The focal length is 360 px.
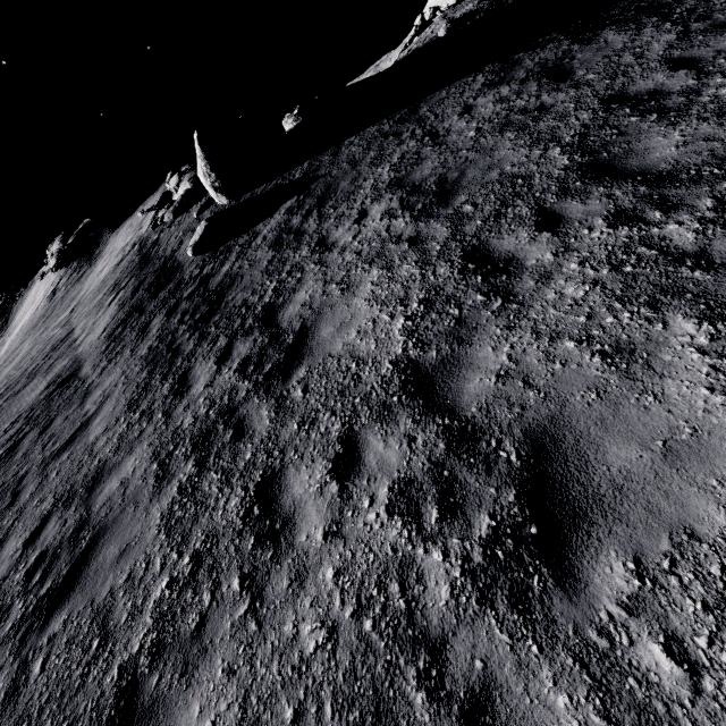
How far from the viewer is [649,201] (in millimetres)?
4266

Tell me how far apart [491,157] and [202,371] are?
22.5 ft

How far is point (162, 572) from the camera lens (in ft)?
13.3

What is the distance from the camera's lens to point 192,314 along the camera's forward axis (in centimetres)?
920

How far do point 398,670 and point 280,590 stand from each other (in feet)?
4.16

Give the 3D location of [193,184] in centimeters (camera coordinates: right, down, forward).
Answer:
(-737, -776, 1577)

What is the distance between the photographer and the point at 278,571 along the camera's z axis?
338cm

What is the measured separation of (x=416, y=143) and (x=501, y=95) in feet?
6.95

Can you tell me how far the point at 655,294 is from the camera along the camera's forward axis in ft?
11.2

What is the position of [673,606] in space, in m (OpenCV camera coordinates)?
(1.73, 1.36, 2.02)

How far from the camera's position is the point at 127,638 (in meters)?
3.69

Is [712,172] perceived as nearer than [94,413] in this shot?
Yes

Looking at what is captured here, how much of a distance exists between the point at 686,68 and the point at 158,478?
10.3 metres

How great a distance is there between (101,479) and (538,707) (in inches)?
266

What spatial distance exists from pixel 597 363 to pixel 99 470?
301 inches

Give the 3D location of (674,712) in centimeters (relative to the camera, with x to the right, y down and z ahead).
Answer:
(153, 172, 178)

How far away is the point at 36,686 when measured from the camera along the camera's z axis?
3.83m

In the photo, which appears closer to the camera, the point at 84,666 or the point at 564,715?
the point at 564,715

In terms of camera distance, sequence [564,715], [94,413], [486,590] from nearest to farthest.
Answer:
[564,715] < [486,590] < [94,413]

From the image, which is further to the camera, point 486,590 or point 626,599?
point 486,590

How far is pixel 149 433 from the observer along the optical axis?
6.36 meters

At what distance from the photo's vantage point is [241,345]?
22.8 feet

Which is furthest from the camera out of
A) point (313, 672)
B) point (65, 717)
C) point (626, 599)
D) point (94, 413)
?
point (94, 413)
